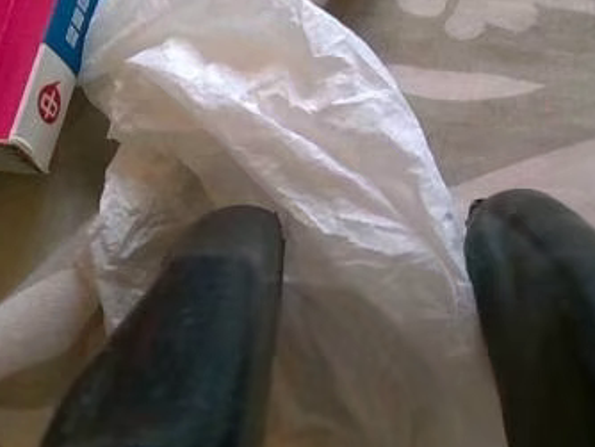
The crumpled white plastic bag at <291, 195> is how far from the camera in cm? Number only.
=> 10.8
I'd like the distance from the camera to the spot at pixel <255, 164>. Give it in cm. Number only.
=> 11.1
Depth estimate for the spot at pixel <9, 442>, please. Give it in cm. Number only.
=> 12.6
